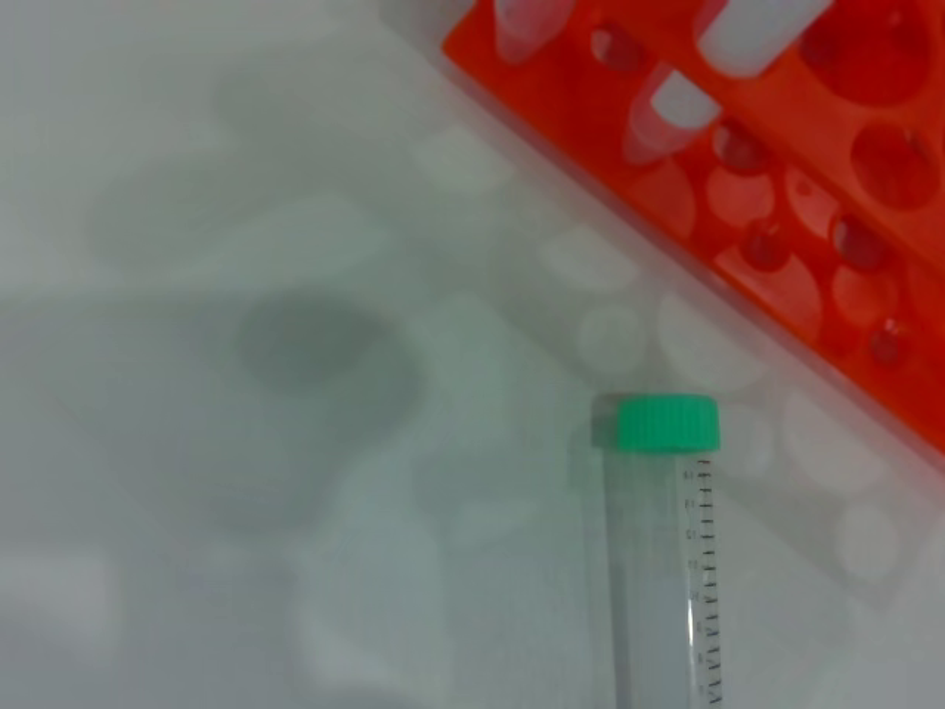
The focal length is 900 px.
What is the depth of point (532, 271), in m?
0.201
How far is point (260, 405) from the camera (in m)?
0.183
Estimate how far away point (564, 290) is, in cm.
20.2
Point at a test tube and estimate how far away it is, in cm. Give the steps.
Pixel: (657, 468)
Opposite edges: (609, 552), (716, 551)
Size in the image = √((716 - 609)² + (552 - 551)²) = 107 px
Actual size ≈ 2.4 cm
Depth = focal length · actual size / size in the image = 900 · 2.4 / 107 = 20.2 cm
